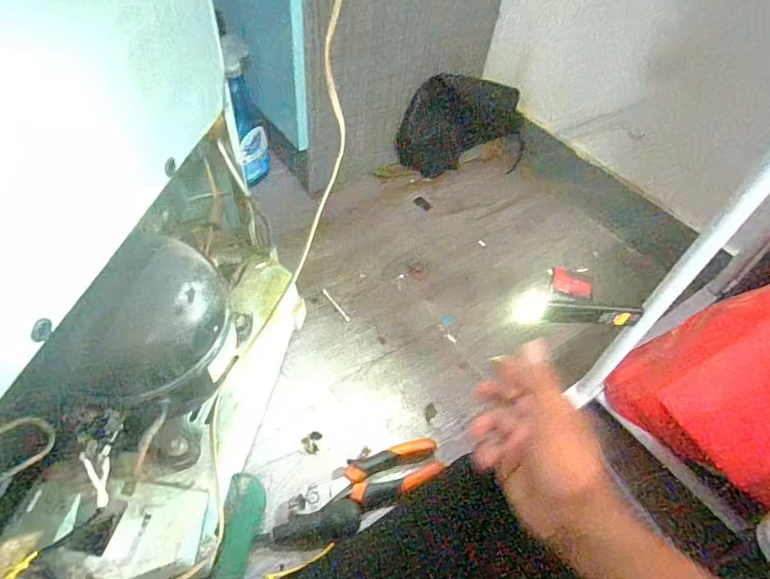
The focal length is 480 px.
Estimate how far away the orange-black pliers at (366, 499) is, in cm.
54.9
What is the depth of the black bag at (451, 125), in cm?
92.8
